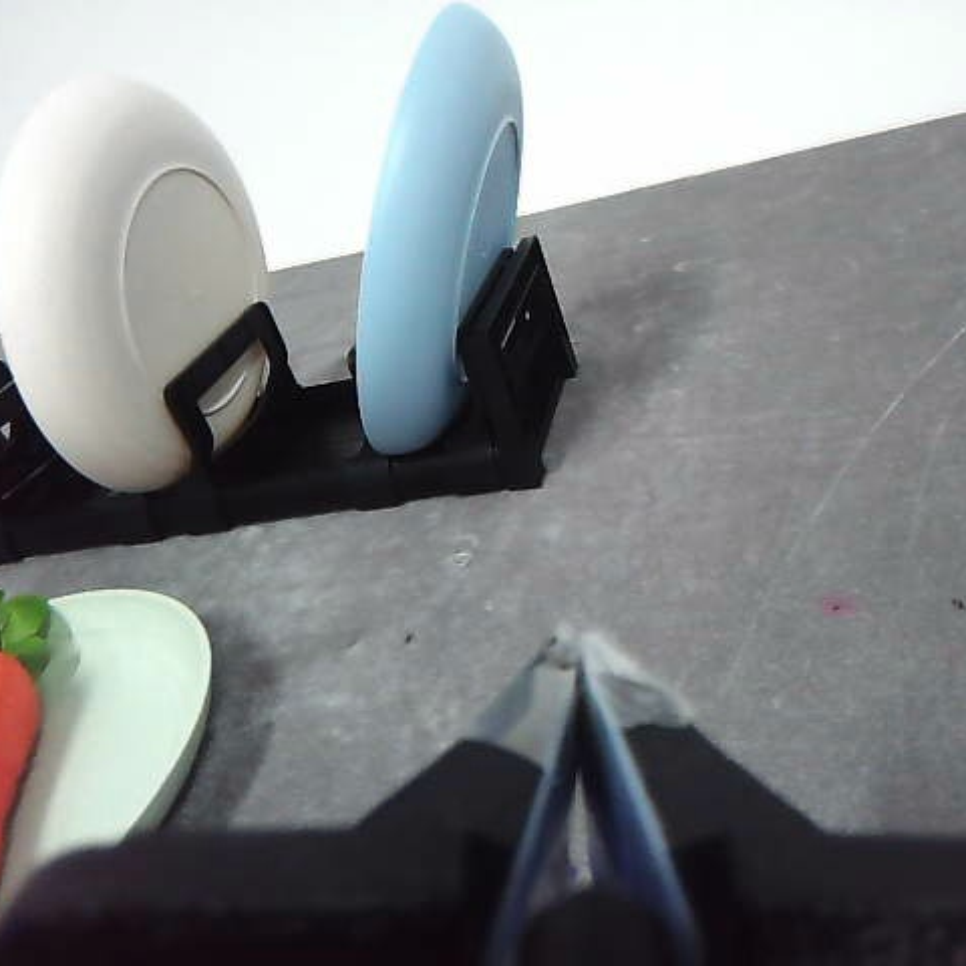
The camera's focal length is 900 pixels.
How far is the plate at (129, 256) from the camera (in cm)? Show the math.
Actual size ≈ 16.8 cm
Edge pixels: (45, 432), (187, 110)
Size in the image = sqrt((187 - 45)^2 + (432 - 110)^2) = 352 px
Depth = focal length * actual size / size in the image = 900 * 16.8 / 352 = 43.0 cm
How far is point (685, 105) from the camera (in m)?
0.70
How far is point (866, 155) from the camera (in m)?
0.65
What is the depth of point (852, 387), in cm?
40.4
